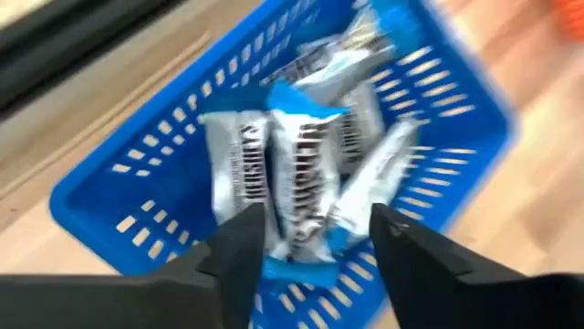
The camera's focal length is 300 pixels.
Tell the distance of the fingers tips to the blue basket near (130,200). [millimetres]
approximately 75 millimetres

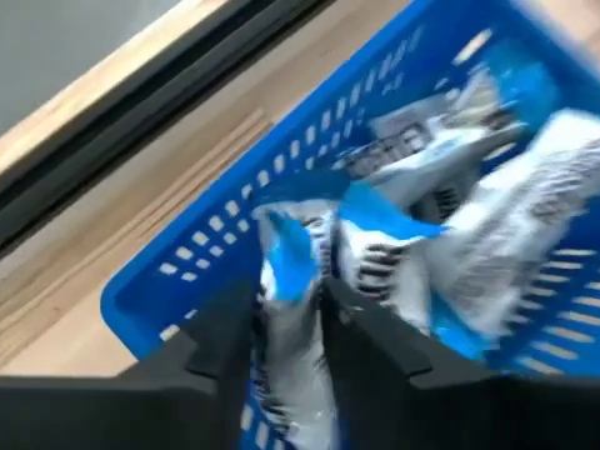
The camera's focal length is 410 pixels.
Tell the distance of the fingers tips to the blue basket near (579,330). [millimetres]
approximately 91 millimetres

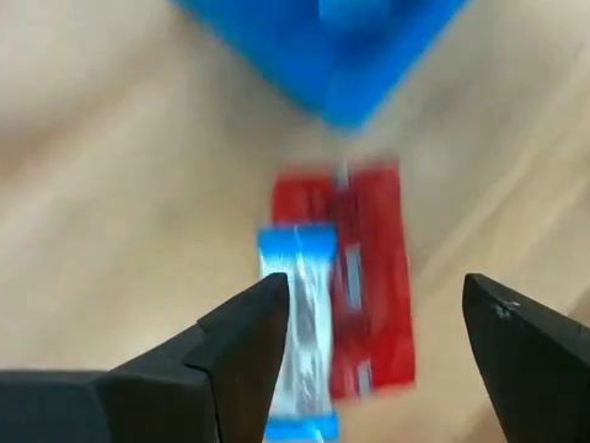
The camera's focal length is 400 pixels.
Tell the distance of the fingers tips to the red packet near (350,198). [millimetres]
approximately 81 millimetres

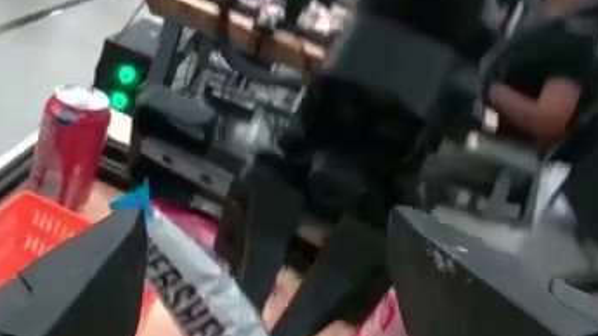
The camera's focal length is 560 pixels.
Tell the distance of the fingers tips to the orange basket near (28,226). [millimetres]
approximately 438 millimetres

